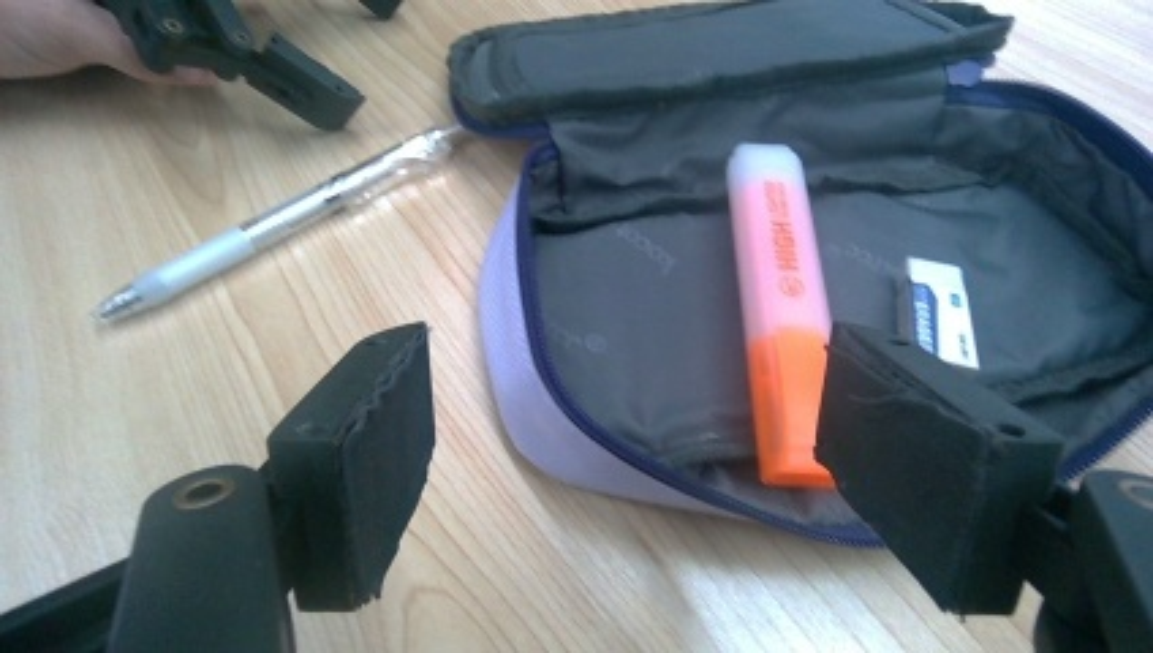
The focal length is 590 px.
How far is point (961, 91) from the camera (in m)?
0.221
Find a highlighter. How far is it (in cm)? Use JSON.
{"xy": [779, 308], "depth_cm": 17.2}
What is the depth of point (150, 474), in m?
0.169
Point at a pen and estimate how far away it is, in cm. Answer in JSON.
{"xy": [273, 232], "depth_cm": 21.2}
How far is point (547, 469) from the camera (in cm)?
16.3
